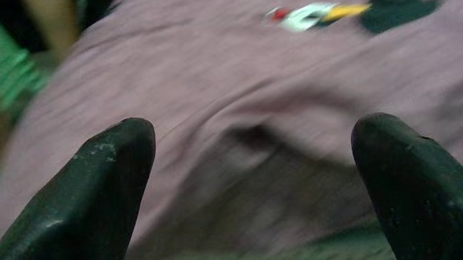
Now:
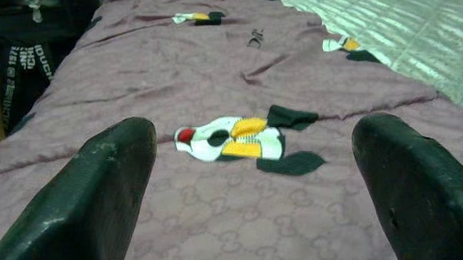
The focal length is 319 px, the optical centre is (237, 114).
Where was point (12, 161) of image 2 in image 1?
[109, 35]
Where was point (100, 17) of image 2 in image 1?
out of view
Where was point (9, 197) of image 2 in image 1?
[113, 62]
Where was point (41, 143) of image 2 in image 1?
[133, 22]
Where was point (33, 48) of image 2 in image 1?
out of view
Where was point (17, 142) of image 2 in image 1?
[111, 22]
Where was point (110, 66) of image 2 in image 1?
out of view
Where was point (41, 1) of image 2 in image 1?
out of view
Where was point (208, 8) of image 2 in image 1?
out of view
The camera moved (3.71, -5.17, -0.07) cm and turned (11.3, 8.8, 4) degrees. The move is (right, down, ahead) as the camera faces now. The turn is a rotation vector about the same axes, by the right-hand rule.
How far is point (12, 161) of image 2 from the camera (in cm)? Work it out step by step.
In image 1: (109, 35)
Lens distortion: small
Corrected for the turn = (109, 35) rotated by (-11.3, -8.8, -4) degrees = (49, 107)
Shift in y = 107 - 161 = -54 px
Pixels from centre = 107 - 114 = -7 px
Depth = (focal length * move down - pixels from centre * move ahead) / shift = (319 * (-5.17) - (-7) * (-0.07)) / (-54) = (-1649.23 - 0.49) / (-54) = -1649.72 / (-54) = 30.6 cm
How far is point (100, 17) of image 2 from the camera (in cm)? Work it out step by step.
In image 1: out of view, so can't triangulate
Depth: about 78.1 cm
